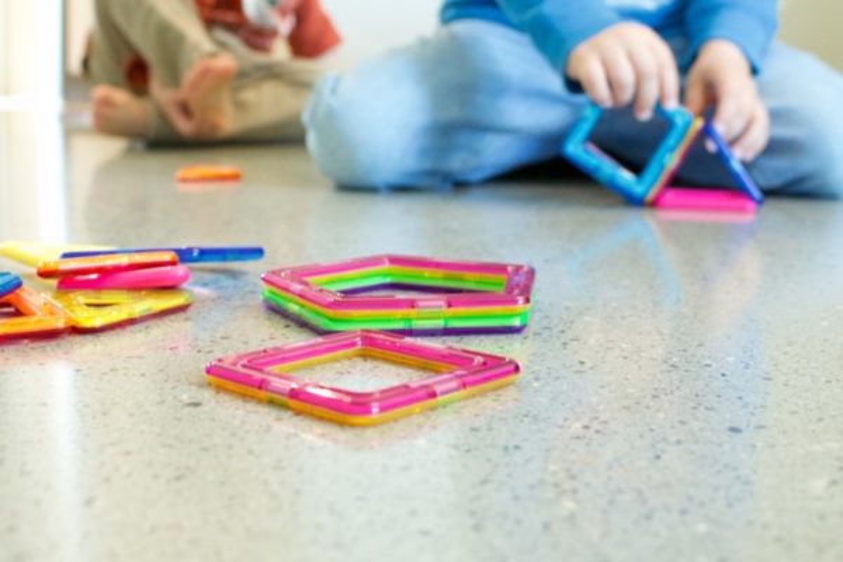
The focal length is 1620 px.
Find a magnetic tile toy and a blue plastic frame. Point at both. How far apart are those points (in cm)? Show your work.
Magnetic tile toy: at (363, 406), depth ≈ 53.1 cm
Blue plastic frame: at (614, 167), depth ≈ 91.6 cm
Difference in the image plane ≈ 16.6 cm
Depth difference = 91.6 - 53.1 = 38.5 cm
Distance = √(difference in the image plane² + depth difference²) = √(16.6² + 38.5²) = 41.9 cm
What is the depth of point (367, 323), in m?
0.600
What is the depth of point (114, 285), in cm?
63.1
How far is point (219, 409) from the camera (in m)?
0.544
